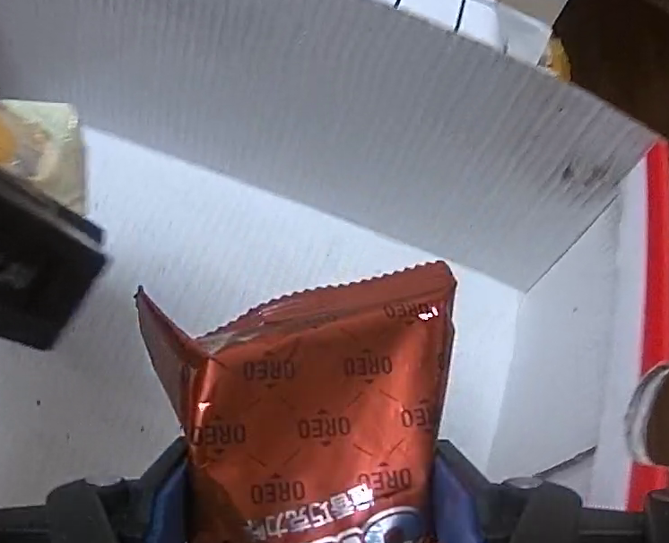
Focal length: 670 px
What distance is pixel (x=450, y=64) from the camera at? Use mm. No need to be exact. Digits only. 215
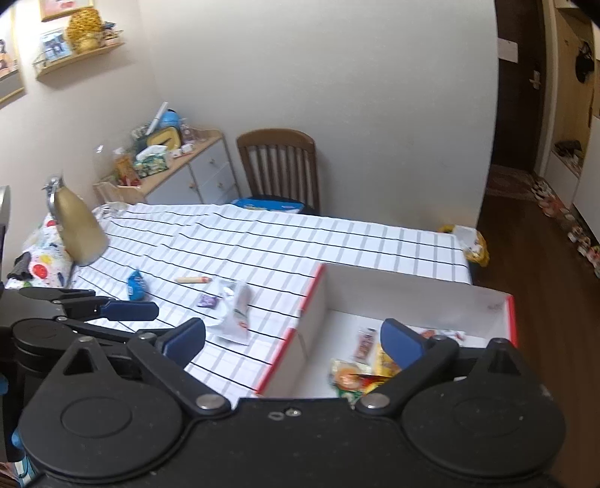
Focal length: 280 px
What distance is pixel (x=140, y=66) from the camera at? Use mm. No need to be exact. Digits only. 1057
